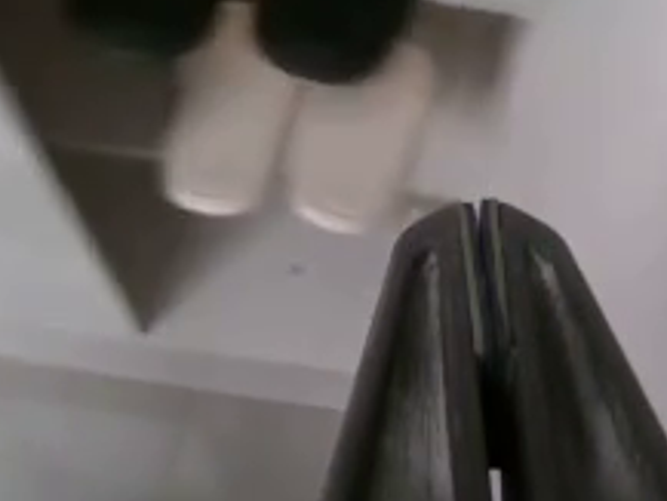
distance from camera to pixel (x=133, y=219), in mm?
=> roughly 926 mm
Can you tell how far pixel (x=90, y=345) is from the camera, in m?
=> roughly 1.012 m
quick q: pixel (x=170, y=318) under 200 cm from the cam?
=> yep
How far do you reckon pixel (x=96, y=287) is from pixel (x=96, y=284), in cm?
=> roughly 0.8 cm
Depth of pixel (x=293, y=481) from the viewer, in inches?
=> roughly 38.5 in
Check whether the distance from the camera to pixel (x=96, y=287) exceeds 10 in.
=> yep
